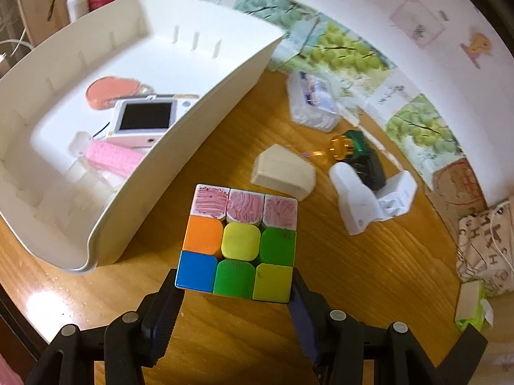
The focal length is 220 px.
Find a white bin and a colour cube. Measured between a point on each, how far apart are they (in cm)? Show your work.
White bin: at (178, 44), depth: about 25.5 cm
Colour cube: at (238, 251), depth: about 10.0 cm
Difference in the image plane: about 29.1 cm
Depth difference = 25.5 - 10.0 = 15.5 cm
Straight-line distance = sqrt(difference in the image plane^2 + depth difference^2) = sqrt(29.1^2 + 15.5^2) = 33.0 cm
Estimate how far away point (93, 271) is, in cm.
16.3
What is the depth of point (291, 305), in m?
0.097
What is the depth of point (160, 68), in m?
0.237
